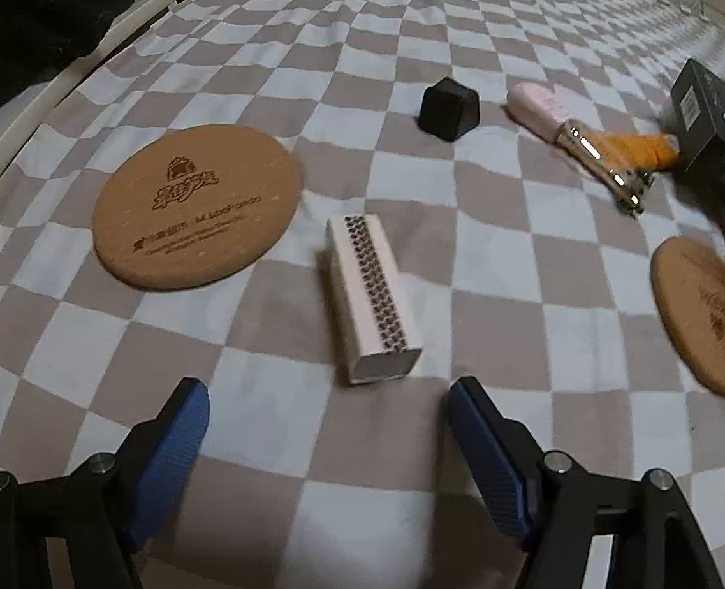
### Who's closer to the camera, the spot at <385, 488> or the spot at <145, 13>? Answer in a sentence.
Of the spot at <385, 488> and the spot at <145, 13>, the lower depth value goes to the spot at <385, 488>.

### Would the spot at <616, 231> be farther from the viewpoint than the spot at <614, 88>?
No.

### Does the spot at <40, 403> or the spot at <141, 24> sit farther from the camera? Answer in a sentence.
Between the spot at <141, 24> and the spot at <40, 403>, the one that lies farther from the camera is the spot at <141, 24>.

